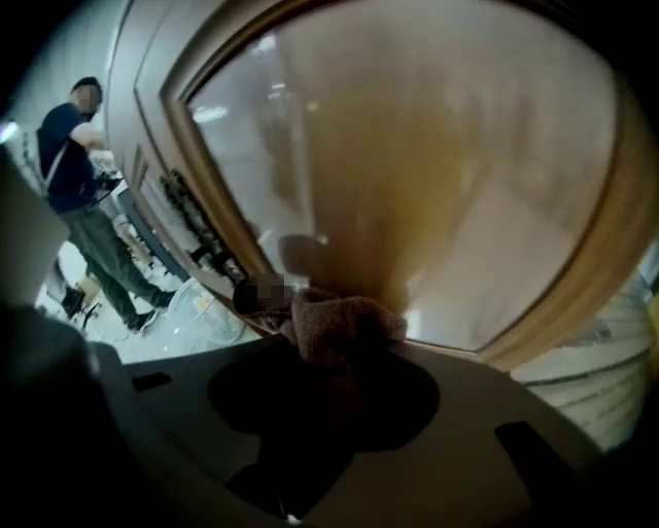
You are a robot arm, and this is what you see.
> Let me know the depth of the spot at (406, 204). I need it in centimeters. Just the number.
4.8
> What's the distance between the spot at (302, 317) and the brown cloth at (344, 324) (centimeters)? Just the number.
2.3
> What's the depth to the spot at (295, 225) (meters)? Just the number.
0.073
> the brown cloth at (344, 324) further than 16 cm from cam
no
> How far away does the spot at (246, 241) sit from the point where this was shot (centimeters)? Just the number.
9.7
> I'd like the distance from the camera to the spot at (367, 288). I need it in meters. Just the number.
0.085
